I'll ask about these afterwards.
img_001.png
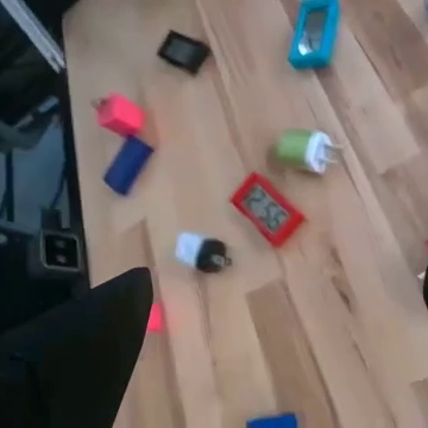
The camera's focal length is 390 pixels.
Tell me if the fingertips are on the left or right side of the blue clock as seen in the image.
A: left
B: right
A
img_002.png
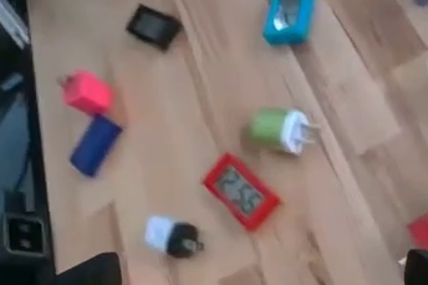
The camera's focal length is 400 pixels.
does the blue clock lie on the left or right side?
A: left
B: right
B
